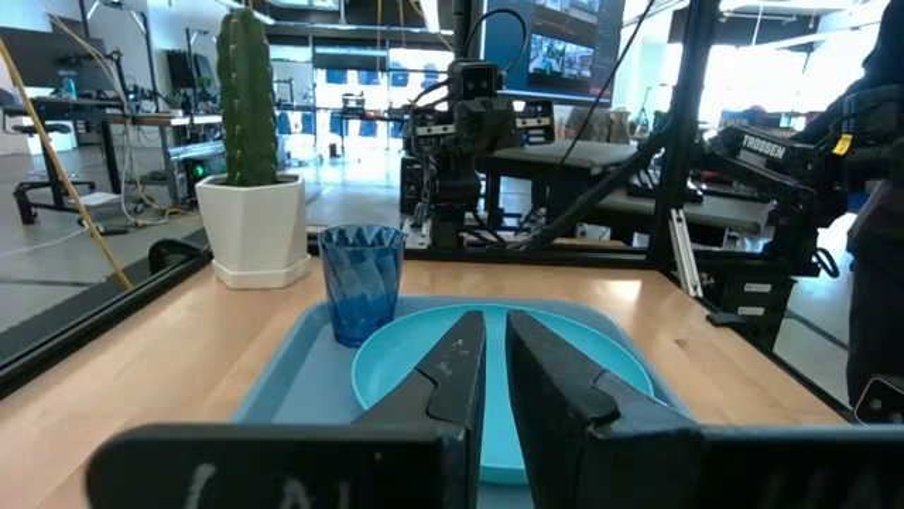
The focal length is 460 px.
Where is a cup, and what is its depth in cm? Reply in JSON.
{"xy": [365, 260], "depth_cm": 42.5}
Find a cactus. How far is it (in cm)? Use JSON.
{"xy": [243, 50], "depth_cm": 55.3}
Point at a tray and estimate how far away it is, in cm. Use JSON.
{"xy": [300, 395], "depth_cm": 38.9}
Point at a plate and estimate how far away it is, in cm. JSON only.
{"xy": [400, 344], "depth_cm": 43.4}
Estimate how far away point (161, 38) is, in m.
4.673
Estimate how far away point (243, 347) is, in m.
0.469
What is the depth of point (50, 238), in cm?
336.7
